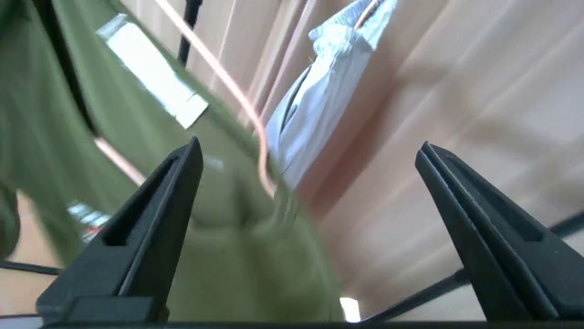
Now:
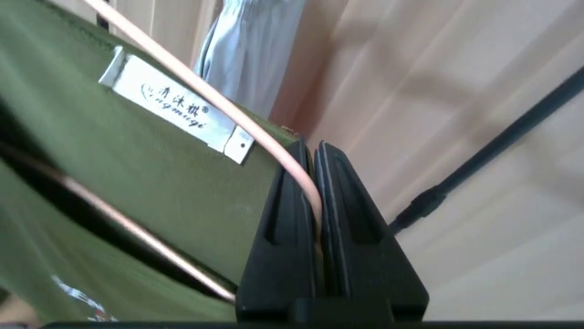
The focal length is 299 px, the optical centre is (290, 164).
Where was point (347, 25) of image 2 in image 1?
[416, 64]
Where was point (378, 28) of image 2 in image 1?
[450, 71]
